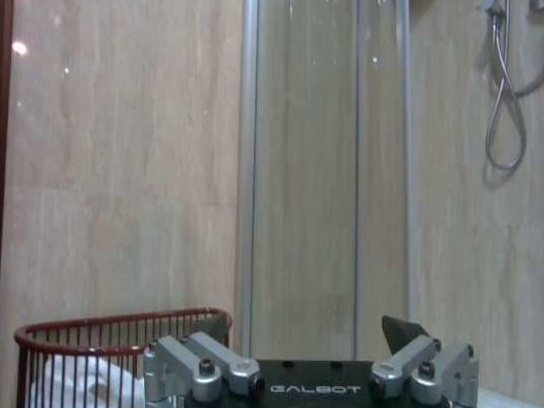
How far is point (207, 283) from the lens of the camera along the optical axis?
886mm

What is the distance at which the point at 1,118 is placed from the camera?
0.66 meters

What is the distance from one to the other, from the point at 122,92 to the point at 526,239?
1.26m

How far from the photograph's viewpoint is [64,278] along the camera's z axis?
71.2 cm

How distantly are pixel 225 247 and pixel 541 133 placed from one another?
42.56 inches

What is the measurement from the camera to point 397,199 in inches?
23.45

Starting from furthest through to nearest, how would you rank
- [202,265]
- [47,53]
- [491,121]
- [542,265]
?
[491,121]
[542,265]
[202,265]
[47,53]

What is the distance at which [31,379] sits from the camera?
1.806 ft

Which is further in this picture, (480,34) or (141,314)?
(480,34)

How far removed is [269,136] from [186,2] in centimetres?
34.1

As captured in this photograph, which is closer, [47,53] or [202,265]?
[47,53]

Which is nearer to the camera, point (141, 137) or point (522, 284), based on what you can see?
point (141, 137)

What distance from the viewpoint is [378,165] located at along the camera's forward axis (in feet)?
2.00

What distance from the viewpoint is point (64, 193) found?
0.72 meters

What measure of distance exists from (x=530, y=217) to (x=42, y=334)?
1.38 m

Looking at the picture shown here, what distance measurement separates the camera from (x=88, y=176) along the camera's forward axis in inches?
29.39

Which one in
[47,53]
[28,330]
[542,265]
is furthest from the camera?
[542,265]

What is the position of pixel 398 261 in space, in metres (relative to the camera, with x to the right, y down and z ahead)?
(0.229, 0.077, 0.574)

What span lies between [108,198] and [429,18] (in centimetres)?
138.5

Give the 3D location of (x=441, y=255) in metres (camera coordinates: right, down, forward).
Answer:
(0.667, 0.151, 1.237)

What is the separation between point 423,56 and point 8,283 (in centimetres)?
152.2

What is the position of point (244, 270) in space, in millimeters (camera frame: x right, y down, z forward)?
(-72, 137, 899)

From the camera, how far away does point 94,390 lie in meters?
0.54
